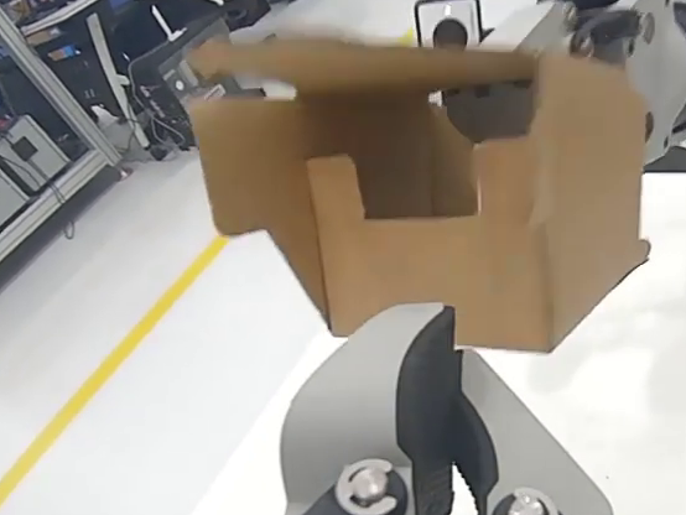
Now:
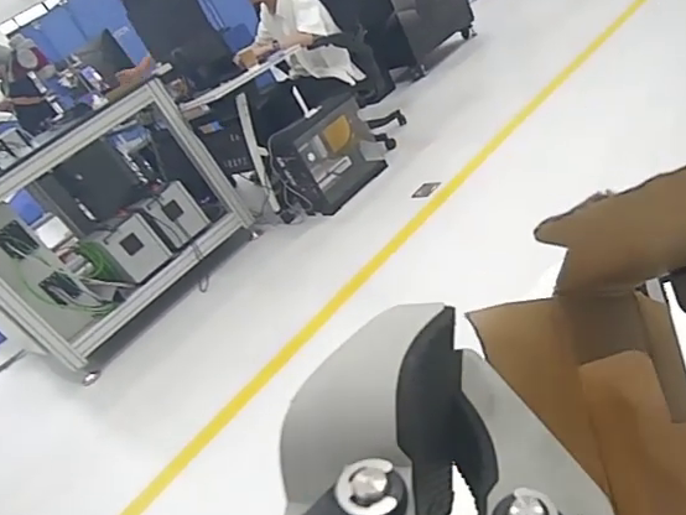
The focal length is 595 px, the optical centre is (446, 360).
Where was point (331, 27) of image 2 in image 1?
out of view
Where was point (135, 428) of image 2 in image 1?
[6, 392]
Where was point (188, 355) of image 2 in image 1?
[60, 309]
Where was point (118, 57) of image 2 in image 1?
out of view
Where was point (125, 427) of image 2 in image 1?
out of view
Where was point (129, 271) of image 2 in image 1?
out of view
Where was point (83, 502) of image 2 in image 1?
out of view
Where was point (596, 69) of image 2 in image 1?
out of view
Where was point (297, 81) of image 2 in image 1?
out of view
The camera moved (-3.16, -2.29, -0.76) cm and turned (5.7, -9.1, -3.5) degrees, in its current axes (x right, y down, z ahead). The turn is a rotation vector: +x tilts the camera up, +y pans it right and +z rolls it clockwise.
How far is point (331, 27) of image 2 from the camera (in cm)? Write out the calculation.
Same point in image 1: out of view, so can't triangulate
Depth by eye: about 321.9 cm
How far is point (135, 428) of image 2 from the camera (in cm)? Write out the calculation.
Same point in image 1: (6, 392)
Lens distortion: too large to triangulate
Depth by eye: about 225.8 cm
